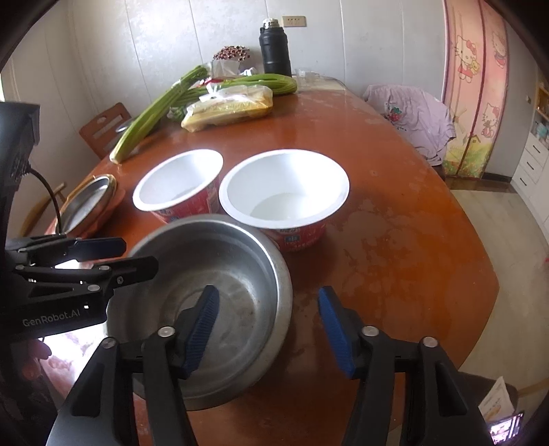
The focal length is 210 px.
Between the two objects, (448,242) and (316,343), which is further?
(448,242)

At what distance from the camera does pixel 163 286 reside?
166 millimetres

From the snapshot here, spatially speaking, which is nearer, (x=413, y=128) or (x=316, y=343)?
(x=316, y=343)

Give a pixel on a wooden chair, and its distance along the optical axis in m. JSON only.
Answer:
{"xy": [106, 126], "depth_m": 0.869}

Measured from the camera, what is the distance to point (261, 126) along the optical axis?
1.295ft

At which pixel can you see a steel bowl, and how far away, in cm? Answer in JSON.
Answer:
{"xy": [219, 274], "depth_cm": 17.4}

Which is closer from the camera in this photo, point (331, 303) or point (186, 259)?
point (331, 303)

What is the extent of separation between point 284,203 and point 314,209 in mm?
32

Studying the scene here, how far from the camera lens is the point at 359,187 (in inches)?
9.28

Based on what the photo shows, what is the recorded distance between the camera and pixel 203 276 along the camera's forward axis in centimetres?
17.5

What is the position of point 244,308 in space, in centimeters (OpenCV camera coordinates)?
(-2.0, 5.6, 15.5)

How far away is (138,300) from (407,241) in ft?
0.833

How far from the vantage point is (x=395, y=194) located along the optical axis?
8.71 inches

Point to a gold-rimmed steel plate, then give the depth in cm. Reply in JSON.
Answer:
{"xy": [89, 202], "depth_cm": 27.0}

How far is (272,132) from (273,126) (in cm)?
3.5

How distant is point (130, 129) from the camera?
1.310 ft

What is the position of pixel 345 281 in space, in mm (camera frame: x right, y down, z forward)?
(61, 38, 163)

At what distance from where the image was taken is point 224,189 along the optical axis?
0.174 m

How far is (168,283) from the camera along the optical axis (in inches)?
6.62

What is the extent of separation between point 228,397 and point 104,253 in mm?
156
